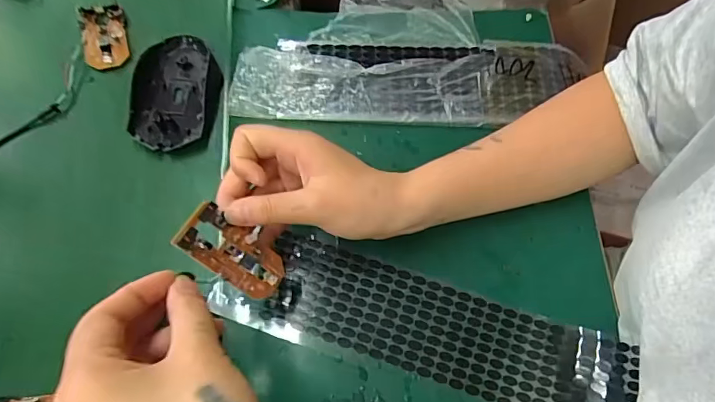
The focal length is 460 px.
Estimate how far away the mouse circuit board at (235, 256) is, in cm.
29.9
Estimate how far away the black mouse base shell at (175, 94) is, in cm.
40.2
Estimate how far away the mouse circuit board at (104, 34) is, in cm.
42.0
